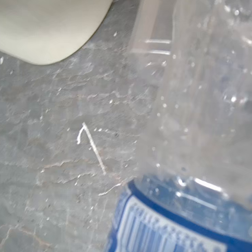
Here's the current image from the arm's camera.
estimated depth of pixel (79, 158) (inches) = 11.8
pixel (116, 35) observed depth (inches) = 11.9
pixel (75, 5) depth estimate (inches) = 11.1
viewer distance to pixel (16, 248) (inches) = 13.2
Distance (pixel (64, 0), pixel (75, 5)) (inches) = 0.5
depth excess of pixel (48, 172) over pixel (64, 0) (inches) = 2.0
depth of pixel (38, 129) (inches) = 13.7
